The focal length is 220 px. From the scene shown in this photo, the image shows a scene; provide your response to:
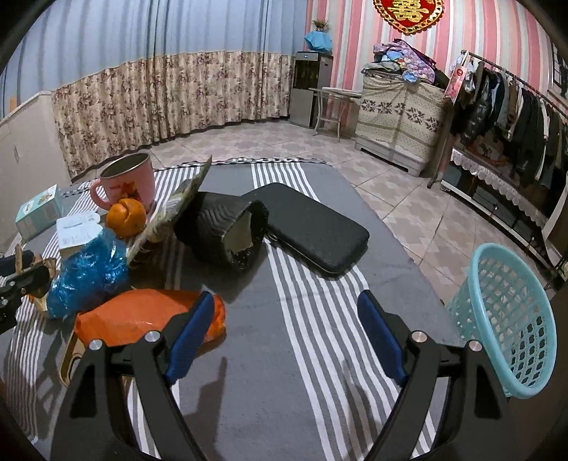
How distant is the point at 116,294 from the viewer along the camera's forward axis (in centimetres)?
14.8

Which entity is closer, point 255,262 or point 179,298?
point 179,298

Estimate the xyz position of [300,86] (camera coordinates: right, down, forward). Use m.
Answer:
(0.206, -1.857, 2.328)

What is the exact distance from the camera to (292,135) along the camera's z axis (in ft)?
7.141

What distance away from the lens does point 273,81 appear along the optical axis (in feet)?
7.560

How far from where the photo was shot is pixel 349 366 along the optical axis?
0.137 meters

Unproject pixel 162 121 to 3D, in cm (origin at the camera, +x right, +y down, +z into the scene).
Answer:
(-124.2, -113.5, 176.5)

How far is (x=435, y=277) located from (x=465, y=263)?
0.317m

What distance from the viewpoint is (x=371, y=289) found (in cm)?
19.5

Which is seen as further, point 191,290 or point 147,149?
point 147,149

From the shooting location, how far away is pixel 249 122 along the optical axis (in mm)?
2576

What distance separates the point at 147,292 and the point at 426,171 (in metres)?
2.298

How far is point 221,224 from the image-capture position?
16.0 cm

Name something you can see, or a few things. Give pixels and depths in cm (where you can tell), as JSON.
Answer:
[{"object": "black flat case", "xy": [312, 227], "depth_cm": 23.6}, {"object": "light blue mesh basket", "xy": [507, 319]}, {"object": "striped tablecloth", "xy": [319, 354], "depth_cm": 14.5}, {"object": "black torn sleeve", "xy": [227, 231], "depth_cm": 15.8}]

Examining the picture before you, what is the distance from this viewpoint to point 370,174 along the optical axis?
1593 mm

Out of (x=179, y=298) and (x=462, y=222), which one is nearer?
(x=179, y=298)

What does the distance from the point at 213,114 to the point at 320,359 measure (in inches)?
103.47

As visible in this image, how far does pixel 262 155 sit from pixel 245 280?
5.330 ft
